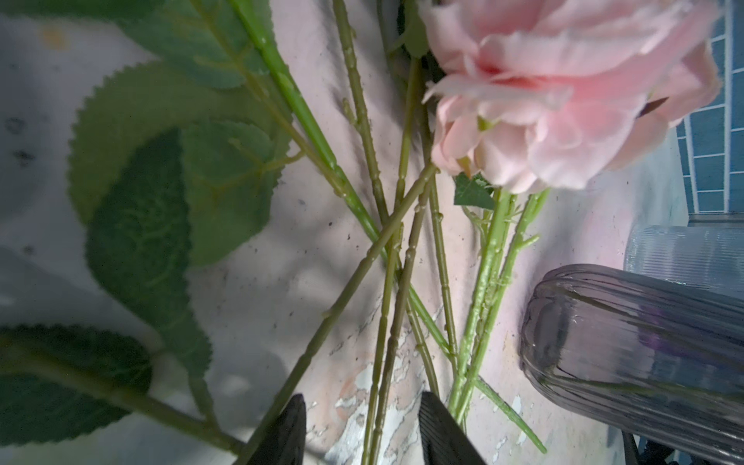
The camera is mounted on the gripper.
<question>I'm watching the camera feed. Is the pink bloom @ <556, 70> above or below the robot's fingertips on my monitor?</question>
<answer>above</answer>
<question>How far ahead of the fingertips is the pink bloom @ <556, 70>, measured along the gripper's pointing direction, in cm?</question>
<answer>0.9</answer>
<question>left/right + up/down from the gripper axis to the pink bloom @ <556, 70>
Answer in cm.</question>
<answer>right 4.4; up 9.5</answer>
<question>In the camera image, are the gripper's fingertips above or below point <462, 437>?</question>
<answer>above</answer>
